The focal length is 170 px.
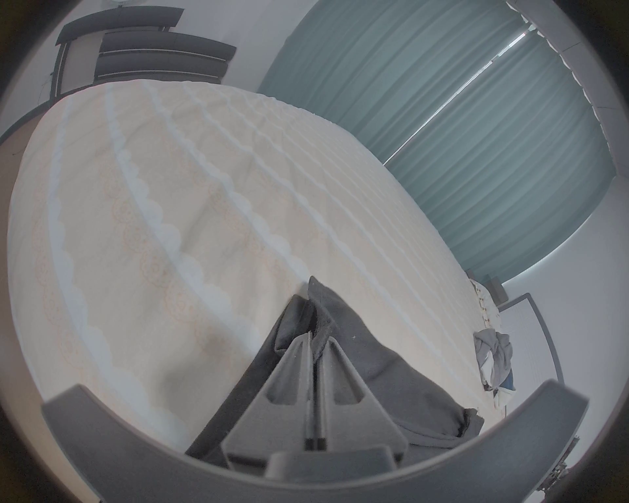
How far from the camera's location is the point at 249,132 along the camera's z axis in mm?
236

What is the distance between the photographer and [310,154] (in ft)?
1.077

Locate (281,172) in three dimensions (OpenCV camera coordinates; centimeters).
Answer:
(-4.5, -11.2, 22.5)

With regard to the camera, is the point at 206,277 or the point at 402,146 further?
the point at 402,146

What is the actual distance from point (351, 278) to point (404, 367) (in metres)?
0.118

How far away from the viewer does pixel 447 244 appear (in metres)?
1.340

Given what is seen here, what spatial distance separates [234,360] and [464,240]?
184.4 centimetres

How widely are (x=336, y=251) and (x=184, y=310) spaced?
0.165 m

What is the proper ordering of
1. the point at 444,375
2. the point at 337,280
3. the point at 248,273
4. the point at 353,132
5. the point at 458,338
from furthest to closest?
the point at 353,132
the point at 458,338
the point at 444,375
the point at 337,280
the point at 248,273

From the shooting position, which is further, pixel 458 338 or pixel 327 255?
pixel 458 338

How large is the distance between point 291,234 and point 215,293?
9.6 centimetres

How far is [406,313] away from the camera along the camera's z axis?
0.232 meters

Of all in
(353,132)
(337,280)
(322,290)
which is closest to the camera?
(322,290)

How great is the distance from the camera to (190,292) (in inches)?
3.66

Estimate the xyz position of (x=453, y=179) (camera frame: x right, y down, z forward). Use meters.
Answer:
(1.141, -0.593, 1.083)

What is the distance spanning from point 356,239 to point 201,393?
0.242 meters

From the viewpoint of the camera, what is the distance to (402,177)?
128.7cm

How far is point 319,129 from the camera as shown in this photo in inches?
21.18

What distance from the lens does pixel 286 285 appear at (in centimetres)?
14.2

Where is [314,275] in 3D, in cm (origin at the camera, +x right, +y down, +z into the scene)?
(0.1, 2.3, 16.6)

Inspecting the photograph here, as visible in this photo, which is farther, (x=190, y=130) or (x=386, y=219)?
(x=386, y=219)

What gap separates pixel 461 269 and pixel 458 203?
56.8 centimetres

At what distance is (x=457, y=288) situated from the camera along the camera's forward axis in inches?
22.82
